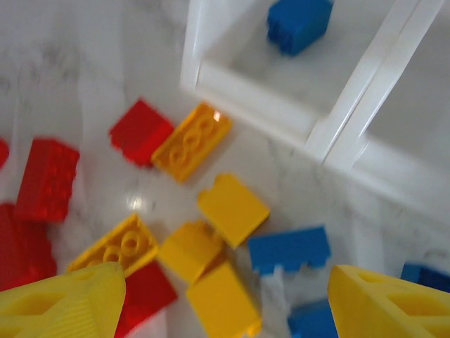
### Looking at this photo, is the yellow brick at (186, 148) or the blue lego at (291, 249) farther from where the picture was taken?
The yellow brick.

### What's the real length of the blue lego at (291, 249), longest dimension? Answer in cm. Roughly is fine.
5cm.

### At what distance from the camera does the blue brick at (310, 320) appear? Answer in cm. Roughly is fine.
15cm.

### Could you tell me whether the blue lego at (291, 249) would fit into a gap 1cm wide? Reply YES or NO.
NO.

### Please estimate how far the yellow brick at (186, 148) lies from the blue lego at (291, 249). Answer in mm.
108mm.

